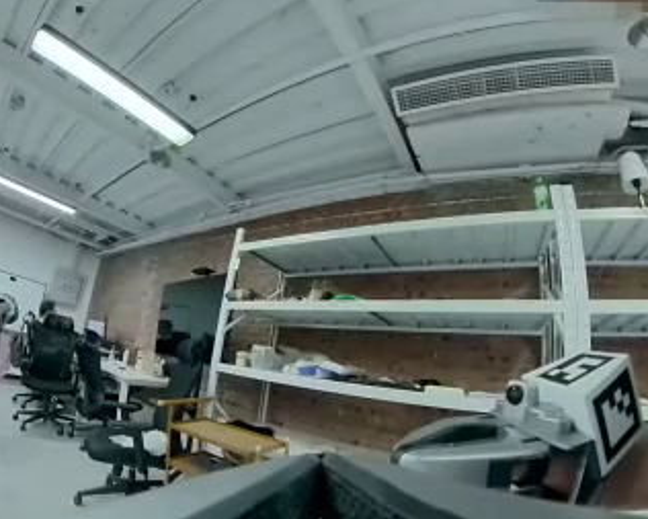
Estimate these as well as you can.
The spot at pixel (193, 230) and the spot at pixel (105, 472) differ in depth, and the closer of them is the spot at pixel (105, 472).
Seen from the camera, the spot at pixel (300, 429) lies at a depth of two hundred thirteen centimetres.
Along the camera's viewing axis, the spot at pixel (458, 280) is one hundred ninety-eight centimetres out.
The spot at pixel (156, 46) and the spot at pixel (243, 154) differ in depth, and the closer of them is the spot at pixel (156, 46).
